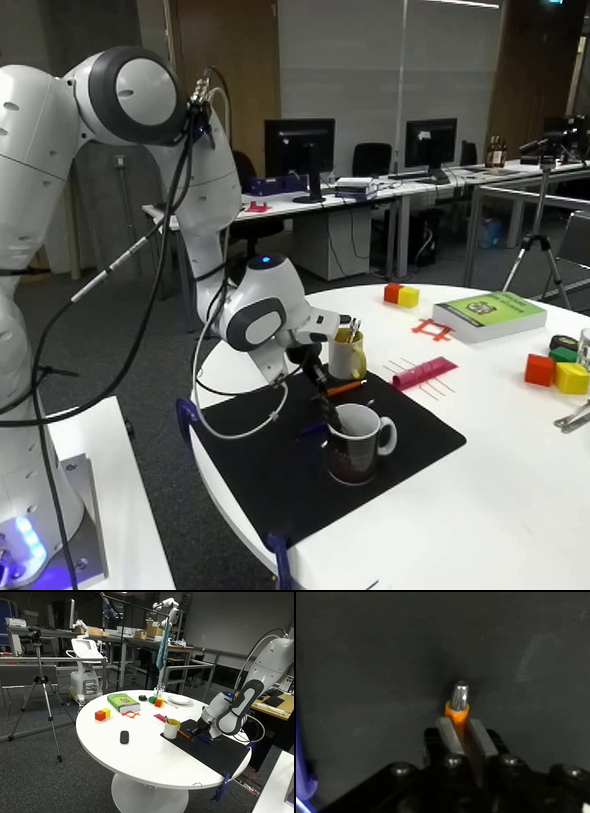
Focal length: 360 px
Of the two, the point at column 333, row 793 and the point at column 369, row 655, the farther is the point at column 333, row 793.
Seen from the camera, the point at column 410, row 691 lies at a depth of 16.6 centimetres.
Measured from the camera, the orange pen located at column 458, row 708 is 16.6 centimetres away.
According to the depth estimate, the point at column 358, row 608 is 13.5 centimetres from the camera.
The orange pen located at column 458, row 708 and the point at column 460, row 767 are 5.0 centimetres apart.
